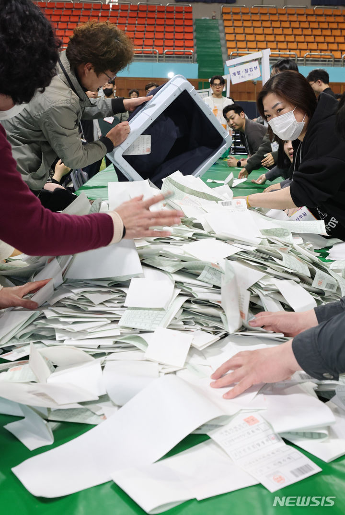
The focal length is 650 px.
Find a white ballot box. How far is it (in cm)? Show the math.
Pixel: (171, 136)
Edges: (118, 170), (211, 111)
Size in the image = sqrt((211 - 118)^2 + (170 - 111)^2) = 110 px
Physical size ≈ 50.0 cm
Distance from the camera = focal length * physical size / size in the image = 650 * 50.0 / 110 = 295.5 cm
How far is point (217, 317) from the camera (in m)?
1.727
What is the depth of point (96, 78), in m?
2.484
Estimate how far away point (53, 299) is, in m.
1.770
